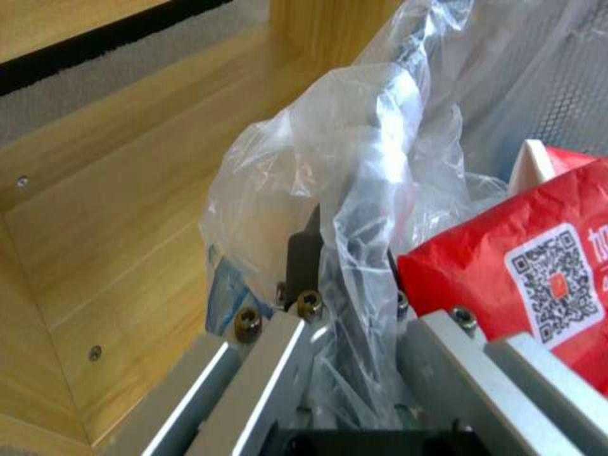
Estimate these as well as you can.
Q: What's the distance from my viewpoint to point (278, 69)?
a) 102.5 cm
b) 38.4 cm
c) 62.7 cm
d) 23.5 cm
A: c
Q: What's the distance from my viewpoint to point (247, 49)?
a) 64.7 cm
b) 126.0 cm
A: a
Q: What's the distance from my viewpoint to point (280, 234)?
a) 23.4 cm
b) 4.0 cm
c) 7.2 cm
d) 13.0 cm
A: d
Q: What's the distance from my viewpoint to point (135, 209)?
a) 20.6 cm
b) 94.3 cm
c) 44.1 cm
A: c
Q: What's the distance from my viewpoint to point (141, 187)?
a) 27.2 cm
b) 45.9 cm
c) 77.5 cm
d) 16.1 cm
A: b
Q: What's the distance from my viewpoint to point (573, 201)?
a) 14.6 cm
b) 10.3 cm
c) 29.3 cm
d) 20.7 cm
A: a
